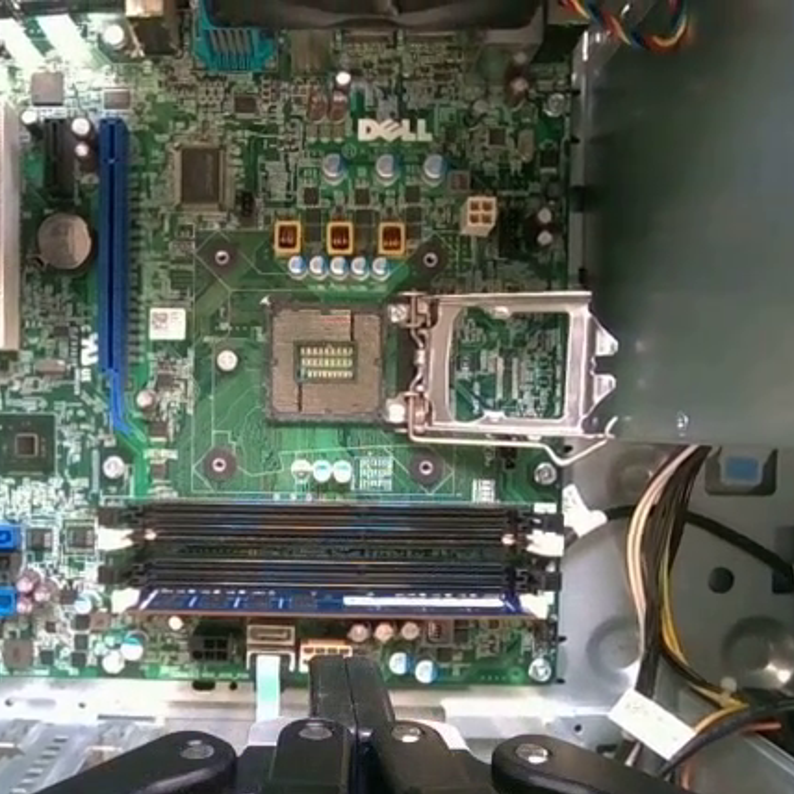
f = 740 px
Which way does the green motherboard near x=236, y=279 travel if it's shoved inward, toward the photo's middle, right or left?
Right
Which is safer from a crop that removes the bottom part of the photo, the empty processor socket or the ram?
The empty processor socket
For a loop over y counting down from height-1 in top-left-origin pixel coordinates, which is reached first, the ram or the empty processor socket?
The ram
